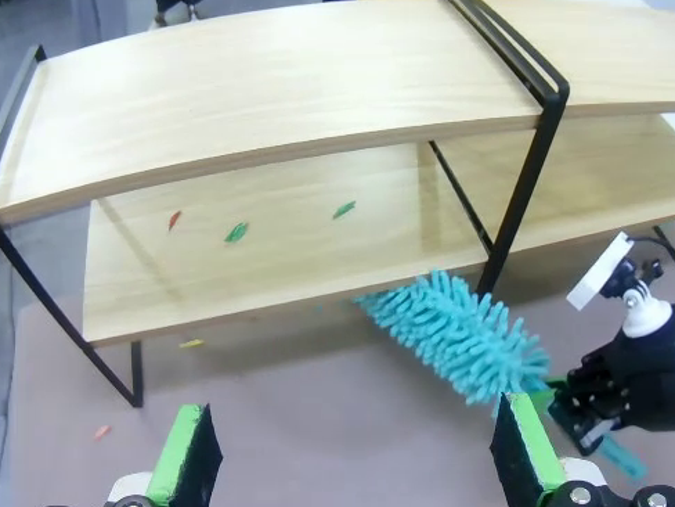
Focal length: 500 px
What's the 3D distance the surface at (x=475, y=60) to the shelves near (x=289, y=83)? Answer: 0.151 m
The shelves near (x=289, y=83) and the surface at (x=480, y=254): which one is nearer to the camera? Answer: the shelves near (x=289, y=83)
How far does the surface at (x=340, y=245) sit from the surface at (x=147, y=27)? Answer: 3.138 m
So how far away from us is the surface at (x=307, y=29) in this picture? Answer: 0.399 m
What depth does the camera see the surface at (x=342, y=89) at? Answer: 0.345 m
Need the closer of the surface at (x=340, y=245) and the surface at (x=147, y=27) to the camera. Answer: the surface at (x=340, y=245)
